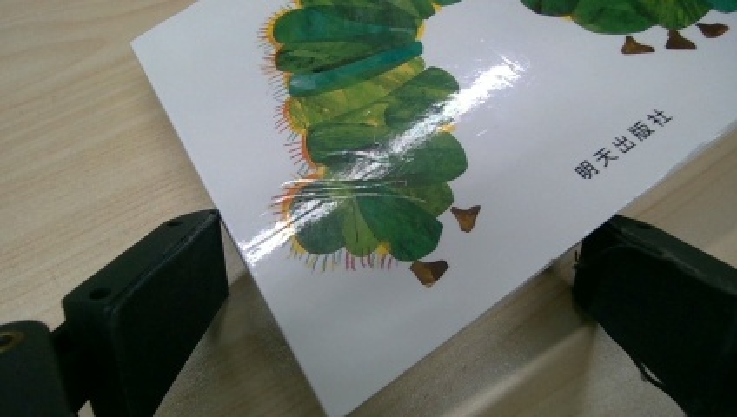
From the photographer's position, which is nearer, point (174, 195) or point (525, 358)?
point (525, 358)

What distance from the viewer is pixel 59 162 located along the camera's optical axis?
0.389ft

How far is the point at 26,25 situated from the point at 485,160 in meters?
0.188

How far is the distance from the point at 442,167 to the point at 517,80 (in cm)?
2.9

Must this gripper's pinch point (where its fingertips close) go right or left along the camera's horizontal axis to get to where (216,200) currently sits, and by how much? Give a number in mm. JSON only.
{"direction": "left", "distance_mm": 44}

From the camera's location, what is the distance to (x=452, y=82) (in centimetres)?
9.0

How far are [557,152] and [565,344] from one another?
0.154 feet

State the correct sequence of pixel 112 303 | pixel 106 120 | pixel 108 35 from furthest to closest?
pixel 108 35 > pixel 106 120 > pixel 112 303

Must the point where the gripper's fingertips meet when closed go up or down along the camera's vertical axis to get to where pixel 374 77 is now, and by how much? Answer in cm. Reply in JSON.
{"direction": "up", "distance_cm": 4.0}

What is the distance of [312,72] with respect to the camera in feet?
0.315

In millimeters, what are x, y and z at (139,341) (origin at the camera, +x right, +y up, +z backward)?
(-37, -21, -60)

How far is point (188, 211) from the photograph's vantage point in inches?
4.33

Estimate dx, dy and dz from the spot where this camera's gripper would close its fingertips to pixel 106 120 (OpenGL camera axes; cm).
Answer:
(-9.8, 3.7, -1.3)

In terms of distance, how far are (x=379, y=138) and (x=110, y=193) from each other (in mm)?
85

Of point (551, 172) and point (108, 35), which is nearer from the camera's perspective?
point (551, 172)

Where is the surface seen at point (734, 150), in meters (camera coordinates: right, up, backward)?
(0.115, 0.018, -0.118)

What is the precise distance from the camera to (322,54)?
0.320ft

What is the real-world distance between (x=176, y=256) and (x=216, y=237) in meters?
0.014

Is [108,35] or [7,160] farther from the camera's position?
[108,35]

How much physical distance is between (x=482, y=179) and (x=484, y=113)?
0.055ft

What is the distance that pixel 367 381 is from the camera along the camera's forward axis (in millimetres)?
69

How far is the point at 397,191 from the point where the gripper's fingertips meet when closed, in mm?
34

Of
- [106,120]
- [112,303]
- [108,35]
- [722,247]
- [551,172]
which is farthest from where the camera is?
[108,35]

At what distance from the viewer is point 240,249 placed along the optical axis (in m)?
0.081

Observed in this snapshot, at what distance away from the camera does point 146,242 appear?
0.070 m

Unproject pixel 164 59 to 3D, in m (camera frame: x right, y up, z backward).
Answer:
(-0.057, 0.042, -0.105)

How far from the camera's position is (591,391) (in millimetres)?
86
